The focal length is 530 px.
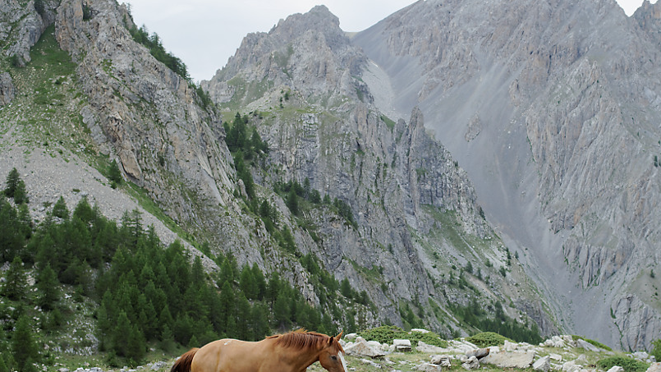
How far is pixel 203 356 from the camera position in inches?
604

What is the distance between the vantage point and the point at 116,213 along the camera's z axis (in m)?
66.0

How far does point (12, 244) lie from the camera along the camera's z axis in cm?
5159

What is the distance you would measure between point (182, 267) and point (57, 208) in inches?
616

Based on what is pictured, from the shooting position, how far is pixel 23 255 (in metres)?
51.3

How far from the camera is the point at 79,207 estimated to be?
2425 inches

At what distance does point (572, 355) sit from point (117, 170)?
6132 cm

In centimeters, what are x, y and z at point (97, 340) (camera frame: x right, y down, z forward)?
(-1844, 1240, 4498)

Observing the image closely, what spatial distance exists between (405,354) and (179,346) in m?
22.5

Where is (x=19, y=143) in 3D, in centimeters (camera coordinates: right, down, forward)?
(-3930, -547, 7284)

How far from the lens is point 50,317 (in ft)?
146

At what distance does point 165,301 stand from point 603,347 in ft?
136

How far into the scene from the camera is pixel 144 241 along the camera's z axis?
59.7 m

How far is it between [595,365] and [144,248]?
44.3m

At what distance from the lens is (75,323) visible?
152 ft

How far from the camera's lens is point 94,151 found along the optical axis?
7703 cm

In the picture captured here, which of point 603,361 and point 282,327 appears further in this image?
point 282,327

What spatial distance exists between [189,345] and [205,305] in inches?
248

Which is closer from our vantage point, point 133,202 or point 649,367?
point 649,367

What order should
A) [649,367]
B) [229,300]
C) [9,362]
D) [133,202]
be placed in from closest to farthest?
[649,367], [9,362], [229,300], [133,202]

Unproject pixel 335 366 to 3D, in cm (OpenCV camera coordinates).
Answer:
(19, 509, 1493)

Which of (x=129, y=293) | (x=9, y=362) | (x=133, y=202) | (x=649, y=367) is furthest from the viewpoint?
(x=133, y=202)

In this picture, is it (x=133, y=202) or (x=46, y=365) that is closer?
(x=46, y=365)
